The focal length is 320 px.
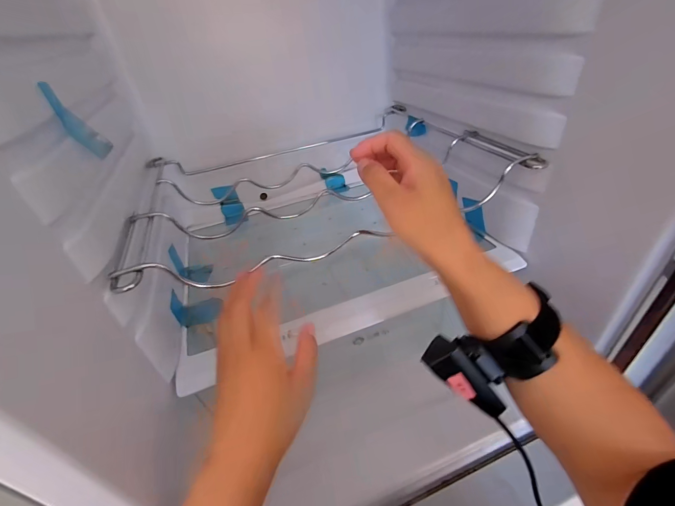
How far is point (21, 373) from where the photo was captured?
0.18 m

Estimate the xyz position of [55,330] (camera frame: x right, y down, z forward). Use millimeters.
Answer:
(-178, 49, 204)

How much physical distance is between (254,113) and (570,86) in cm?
48.9

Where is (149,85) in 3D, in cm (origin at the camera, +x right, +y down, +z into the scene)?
(-27.9, -24.8, 47.9)

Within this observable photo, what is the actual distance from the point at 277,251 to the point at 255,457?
12.35 inches

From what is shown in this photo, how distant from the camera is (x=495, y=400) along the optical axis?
0.26 m

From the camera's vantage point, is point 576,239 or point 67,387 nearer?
point 67,387

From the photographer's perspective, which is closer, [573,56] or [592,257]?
[573,56]

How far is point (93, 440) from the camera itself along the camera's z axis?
0.729 ft

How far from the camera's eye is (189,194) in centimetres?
54.1

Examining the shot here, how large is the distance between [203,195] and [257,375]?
41.5 cm

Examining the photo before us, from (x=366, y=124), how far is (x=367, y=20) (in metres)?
0.17

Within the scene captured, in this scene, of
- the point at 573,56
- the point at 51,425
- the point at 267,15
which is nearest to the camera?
the point at 51,425

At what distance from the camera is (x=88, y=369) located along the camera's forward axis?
22.6cm

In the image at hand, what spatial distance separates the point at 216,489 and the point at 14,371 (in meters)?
0.14

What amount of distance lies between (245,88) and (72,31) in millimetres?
255

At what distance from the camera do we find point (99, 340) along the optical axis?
9.45 inches

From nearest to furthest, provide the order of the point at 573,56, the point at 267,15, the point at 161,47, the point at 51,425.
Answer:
the point at 51,425, the point at 573,56, the point at 161,47, the point at 267,15

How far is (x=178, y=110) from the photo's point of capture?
0.52 meters

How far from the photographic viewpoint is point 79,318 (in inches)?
8.82

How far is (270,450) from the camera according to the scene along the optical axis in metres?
0.23

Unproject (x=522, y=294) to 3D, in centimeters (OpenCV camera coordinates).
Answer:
(13.5, 3.1, 23.6)

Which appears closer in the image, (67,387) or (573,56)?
(67,387)
